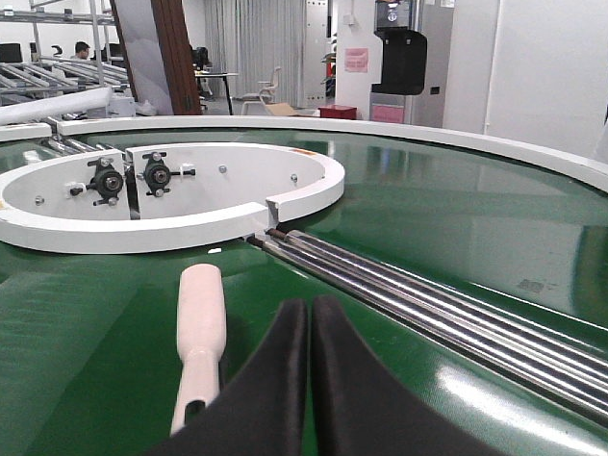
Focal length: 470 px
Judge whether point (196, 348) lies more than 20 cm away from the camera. yes
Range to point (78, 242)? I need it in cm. 61.4
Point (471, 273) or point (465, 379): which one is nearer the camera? point (465, 379)
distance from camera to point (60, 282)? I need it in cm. 55.5
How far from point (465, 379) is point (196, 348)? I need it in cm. 21.9
